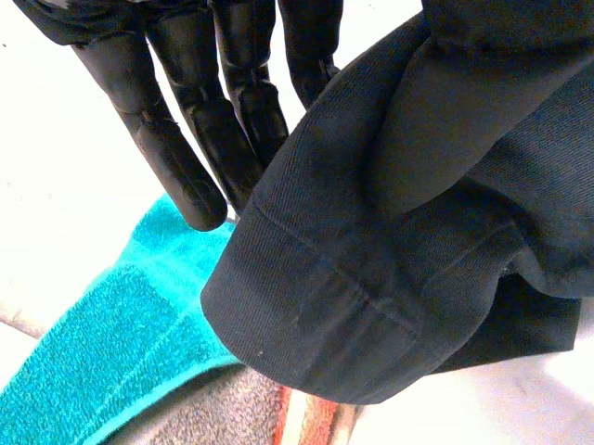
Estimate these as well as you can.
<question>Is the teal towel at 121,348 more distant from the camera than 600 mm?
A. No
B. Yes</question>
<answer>A. No</answer>
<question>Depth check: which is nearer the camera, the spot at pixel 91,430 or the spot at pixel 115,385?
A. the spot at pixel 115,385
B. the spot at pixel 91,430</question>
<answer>B. the spot at pixel 91,430</answer>
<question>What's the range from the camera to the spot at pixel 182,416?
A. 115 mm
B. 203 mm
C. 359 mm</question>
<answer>B. 203 mm</answer>
